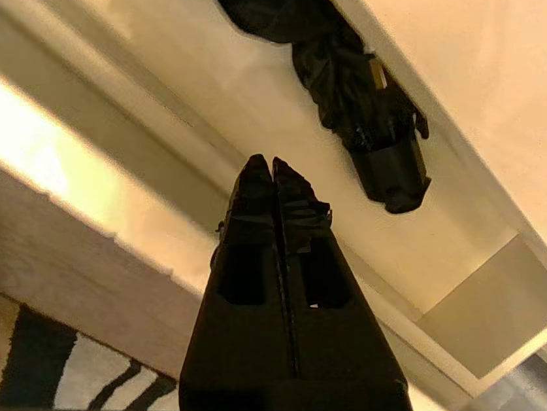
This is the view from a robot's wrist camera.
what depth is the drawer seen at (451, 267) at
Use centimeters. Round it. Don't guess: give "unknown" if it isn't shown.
34 centimetres, roughly.
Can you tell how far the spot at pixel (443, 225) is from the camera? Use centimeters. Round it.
32 centimetres, roughly.
